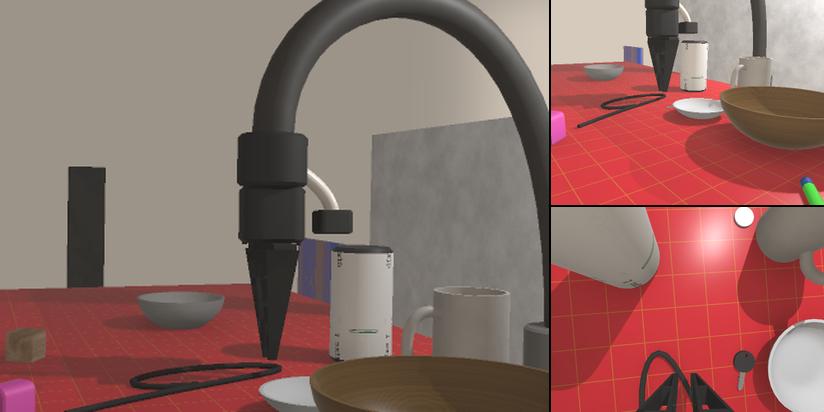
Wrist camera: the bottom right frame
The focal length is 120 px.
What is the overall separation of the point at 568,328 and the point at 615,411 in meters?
0.10

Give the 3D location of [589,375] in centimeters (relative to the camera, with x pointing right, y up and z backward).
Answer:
(-10.1, -6.9, -12.9)

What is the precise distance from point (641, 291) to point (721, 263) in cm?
9.3

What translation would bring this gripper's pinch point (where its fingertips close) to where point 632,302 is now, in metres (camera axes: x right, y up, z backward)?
(-0.056, 0.071, -0.015)

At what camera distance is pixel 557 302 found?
0.13 m

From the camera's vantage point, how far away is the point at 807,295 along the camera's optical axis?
14.6cm

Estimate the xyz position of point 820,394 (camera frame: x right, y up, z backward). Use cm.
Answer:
(14.4, -9.3, -13.6)

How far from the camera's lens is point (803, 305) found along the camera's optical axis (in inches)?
5.73

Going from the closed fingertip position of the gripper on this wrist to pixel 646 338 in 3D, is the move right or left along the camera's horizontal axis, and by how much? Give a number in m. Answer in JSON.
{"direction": "left", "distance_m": 0.041}

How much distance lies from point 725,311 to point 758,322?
4.0 cm

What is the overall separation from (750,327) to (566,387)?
0.20 m

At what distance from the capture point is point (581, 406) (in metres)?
0.13

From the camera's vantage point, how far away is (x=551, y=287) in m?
0.13

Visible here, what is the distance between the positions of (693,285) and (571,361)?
149mm

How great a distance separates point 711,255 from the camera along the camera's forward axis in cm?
13.8

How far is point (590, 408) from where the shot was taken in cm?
12.9

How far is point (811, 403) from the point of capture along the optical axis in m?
0.13

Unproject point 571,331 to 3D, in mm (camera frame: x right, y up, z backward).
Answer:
(-119, -22, -128)

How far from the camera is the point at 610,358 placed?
13.1cm

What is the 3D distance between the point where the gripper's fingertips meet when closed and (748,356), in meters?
0.07

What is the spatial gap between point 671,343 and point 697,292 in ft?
0.21
